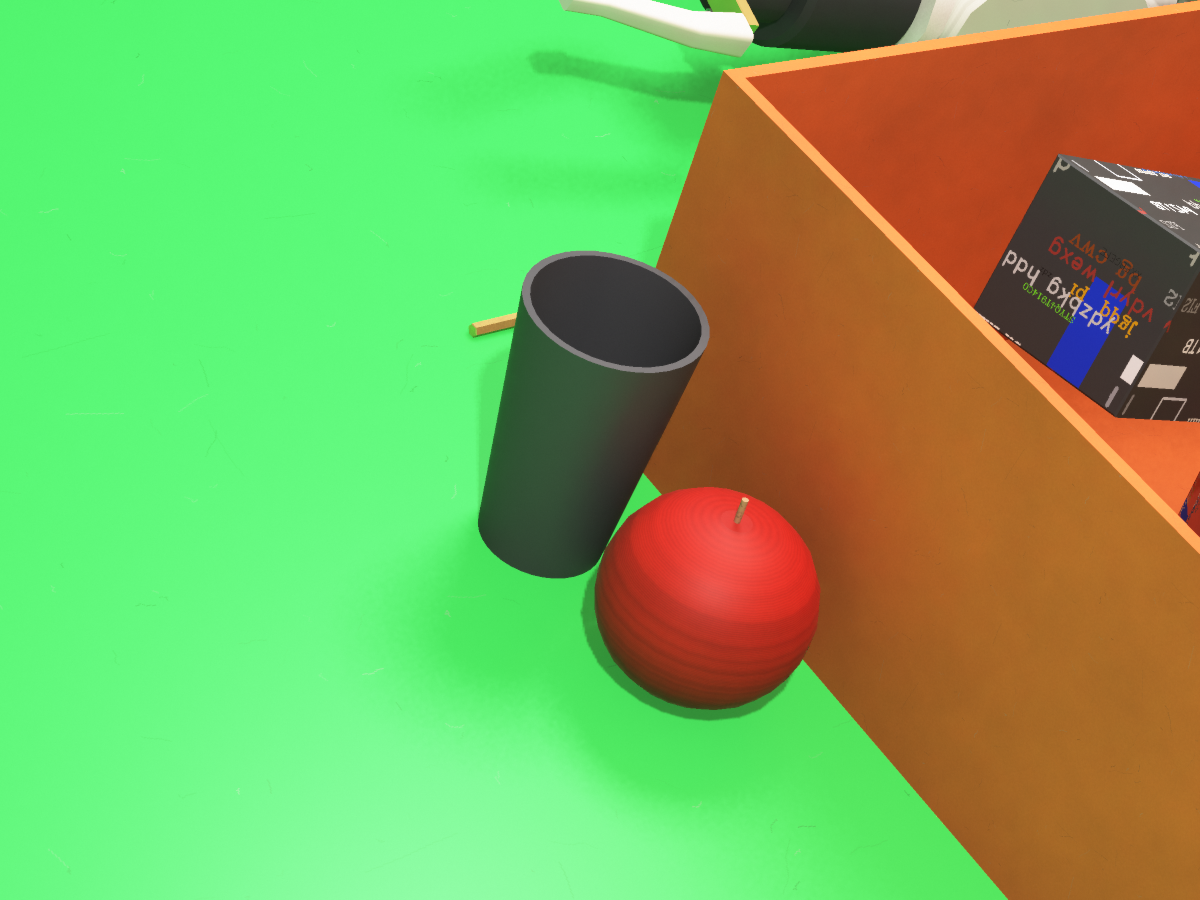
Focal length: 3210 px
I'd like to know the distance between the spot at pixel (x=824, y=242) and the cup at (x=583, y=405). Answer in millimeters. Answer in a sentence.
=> That's roughly 104 mm.
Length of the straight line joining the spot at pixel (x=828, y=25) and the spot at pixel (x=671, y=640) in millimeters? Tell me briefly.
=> 413 mm
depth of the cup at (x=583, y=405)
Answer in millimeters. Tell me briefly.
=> Around 1128 mm.
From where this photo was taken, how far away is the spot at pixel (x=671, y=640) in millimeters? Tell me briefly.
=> 1110 mm from the camera.
